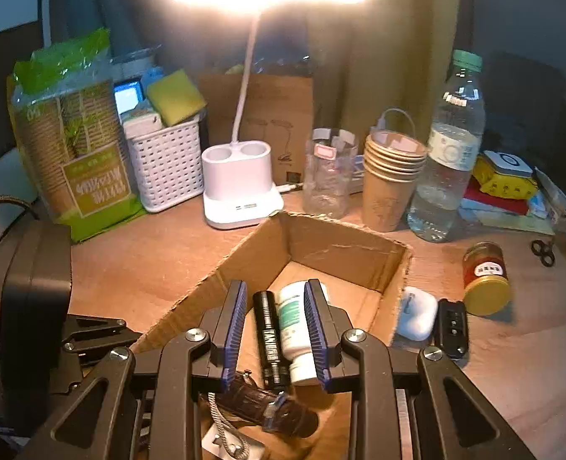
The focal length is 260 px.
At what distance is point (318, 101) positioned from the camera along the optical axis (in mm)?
356

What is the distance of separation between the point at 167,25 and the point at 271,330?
516 millimetres

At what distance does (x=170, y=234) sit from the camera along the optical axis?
0.304 metres

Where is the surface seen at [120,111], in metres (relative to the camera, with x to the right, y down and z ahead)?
(-0.290, -0.210, 0.359)

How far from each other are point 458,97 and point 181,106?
318 millimetres

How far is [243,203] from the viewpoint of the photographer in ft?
1.099

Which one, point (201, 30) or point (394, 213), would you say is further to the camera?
point (201, 30)

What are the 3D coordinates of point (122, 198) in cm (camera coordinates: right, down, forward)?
(-21.3, -4.0, 29.6)

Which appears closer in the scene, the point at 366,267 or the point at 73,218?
the point at 366,267

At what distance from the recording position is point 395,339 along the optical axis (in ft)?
0.669

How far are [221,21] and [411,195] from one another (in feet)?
1.328

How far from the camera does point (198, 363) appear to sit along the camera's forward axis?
6.9 centimetres

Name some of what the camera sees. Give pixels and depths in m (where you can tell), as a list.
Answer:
- flashlight (270,334): 0.191 m
- yellow-lidded jar (485,280): 0.184 m
- box (341,246): 0.232 m
- white earbud case (416,313): 0.201 m
- water bottle (445,163)
- black car key (451,328): 0.187 m

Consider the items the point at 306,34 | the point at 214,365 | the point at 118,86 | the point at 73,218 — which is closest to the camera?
the point at 214,365

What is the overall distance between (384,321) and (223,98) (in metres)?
0.315

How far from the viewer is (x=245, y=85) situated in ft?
0.855

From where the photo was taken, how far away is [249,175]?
0.325m

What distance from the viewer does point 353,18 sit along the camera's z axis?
0.289 metres
